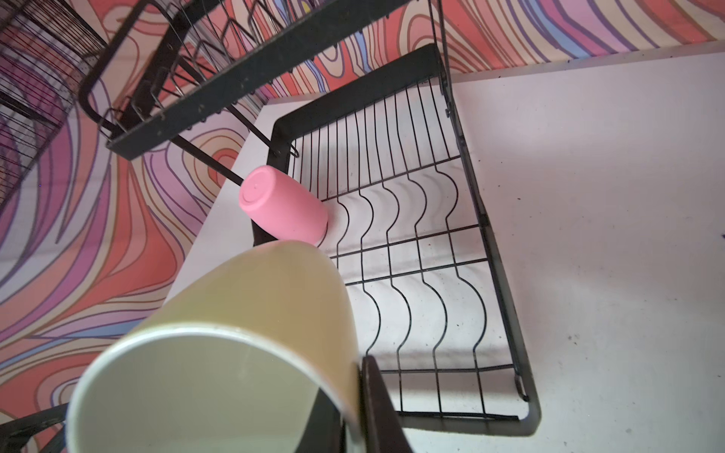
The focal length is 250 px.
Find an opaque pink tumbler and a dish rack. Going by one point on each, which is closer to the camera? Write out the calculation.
Opaque pink tumbler: at (278, 203), depth ~ 29.4 cm
Dish rack: at (374, 148), depth ~ 38.1 cm
Depths: 29.4 < 38.1
Answer: opaque pink tumbler
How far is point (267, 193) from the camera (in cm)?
28.6
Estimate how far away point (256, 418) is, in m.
0.116
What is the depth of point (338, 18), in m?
0.127
